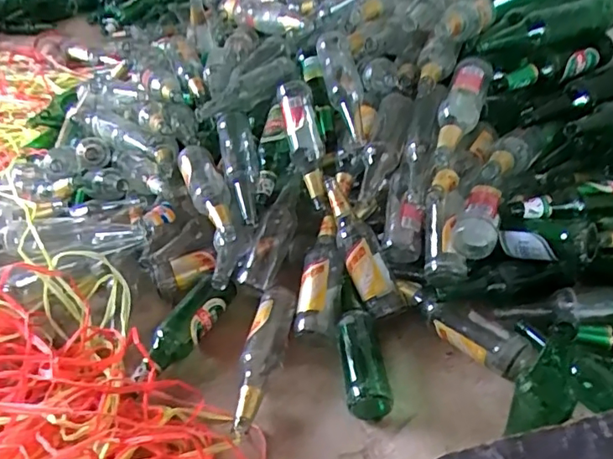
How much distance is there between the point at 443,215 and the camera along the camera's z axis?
0.978 m

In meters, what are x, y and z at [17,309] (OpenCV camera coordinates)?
(-0.508, 0.141, 0.967)

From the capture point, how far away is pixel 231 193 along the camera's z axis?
104.9cm

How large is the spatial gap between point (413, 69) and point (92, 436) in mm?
866

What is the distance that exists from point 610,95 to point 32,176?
122.9 centimetres

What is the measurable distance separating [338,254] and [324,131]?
0.885 feet

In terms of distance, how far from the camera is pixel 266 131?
1.144m

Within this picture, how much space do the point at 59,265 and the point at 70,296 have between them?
0.207 feet

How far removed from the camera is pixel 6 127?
1.715 metres

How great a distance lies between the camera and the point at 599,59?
1.134 meters

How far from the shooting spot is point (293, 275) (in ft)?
3.537

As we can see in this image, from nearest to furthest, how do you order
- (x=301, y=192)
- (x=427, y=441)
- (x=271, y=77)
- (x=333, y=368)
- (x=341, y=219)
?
(x=427, y=441)
(x=333, y=368)
(x=341, y=219)
(x=301, y=192)
(x=271, y=77)

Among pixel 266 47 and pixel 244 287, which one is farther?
pixel 266 47

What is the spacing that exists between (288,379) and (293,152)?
44.9cm

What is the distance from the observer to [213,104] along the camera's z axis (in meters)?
1.147

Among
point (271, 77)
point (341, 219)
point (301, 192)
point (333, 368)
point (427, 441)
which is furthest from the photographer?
point (271, 77)

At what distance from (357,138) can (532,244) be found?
0.381 metres

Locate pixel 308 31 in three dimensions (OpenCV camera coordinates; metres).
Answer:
(0.004, -0.479, 1.331)

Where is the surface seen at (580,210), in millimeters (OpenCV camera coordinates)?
(472, -32, 949)

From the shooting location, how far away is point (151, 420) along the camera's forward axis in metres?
0.787

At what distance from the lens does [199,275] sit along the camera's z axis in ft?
3.393

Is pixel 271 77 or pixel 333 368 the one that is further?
pixel 271 77

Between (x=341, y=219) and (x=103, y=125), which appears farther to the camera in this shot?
(x=103, y=125)
